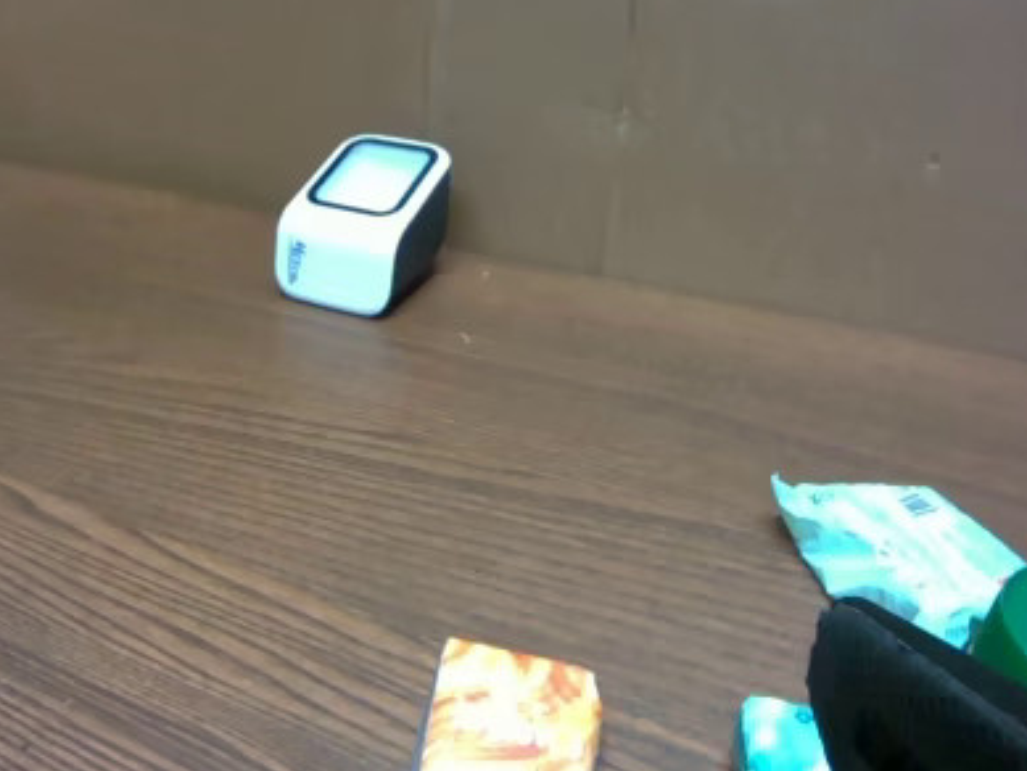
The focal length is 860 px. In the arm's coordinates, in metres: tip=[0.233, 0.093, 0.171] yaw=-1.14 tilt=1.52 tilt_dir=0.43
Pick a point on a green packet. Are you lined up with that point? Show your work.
Green packet: at (777, 745)
Where the gripper would land if it went straight down: below the picture
Error right in the picture ≈ 0.118 m
Error up in the picture ≈ 0.103 m
Picture right, in the arm's axes = (cos(yaw), sin(yaw)) = (cos(-1.14), sin(-1.14)) = (0.418, -0.909)
Picture up, in the arm's axes = (-sin(yaw), cos(yaw)) = (0.909, 0.418)
Move = error right × picture right + error up × picture up = 0.118 × (0.418, -0.909) + 0.103 × (0.909, 0.418) = (0.143, -0.064) m
New position = tip + move = (0.233, 0.093) + (0.143, -0.064) = (0.376, 0.029) m
Length of the move = √(0.143² + (-0.064)²) = 0.157 m
Lined up (within 0.02 m)? 0.157 ≥ 0.02, so no
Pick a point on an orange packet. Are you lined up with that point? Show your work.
Orange packet: at (508, 740)
Where the gripper would land if it went straight down: below the picture
Error right in the picture ≈ 0.035 m
Error up in the picture ≈ 0.103 m
Picture right, in the arm's axes = (cos(yaw), sin(yaw)) = (cos(-1.14), sin(-1.14)) = (0.418, -0.909)
Picture up, in the arm's axes = (-sin(yaw), cos(yaw)) = (0.909, 0.418)
Move = error right × picture right + error up × picture up = 0.035 × (0.418, -0.909) + 0.103 × (0.909, 0.418) = (0.108, 0.011) m
New position = tip + move = (0.233, 0.093) + (0.108, 0.011) = (0.341, 0.104) m
Length of the move = √(0.108² + 0.011²) = 0.109 m
Lined up (within 0.02 m)? 0.109 ≥ 0.02, so no
